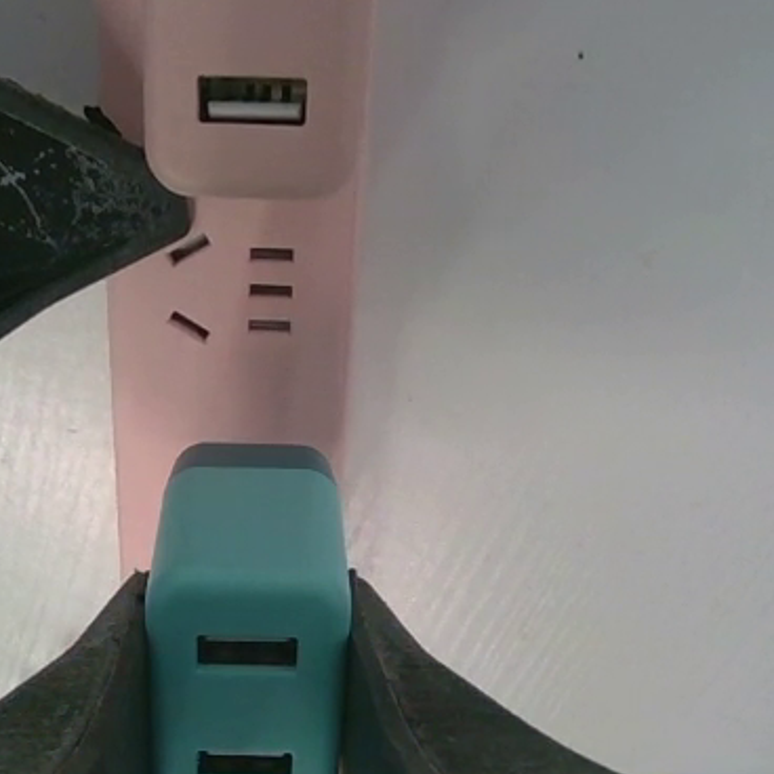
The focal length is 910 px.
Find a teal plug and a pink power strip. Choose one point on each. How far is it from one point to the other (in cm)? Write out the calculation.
Teal plug: at (249, 585), depth: about 11.6 cm
Pink power strip: at (242, 53), depth: about 10.2 cm
Difference in the image plane: about 6.2 cm
Depth difference = 11.6 - 10.2 = 1.4 cm
Distance = sqrt(difference in the image plane^2 + depth difference^2) = sqrt(6.2^2 + 1.4^2) = 6.4 cm
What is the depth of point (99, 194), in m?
0.14
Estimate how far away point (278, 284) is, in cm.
15.9
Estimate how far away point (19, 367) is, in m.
0.20
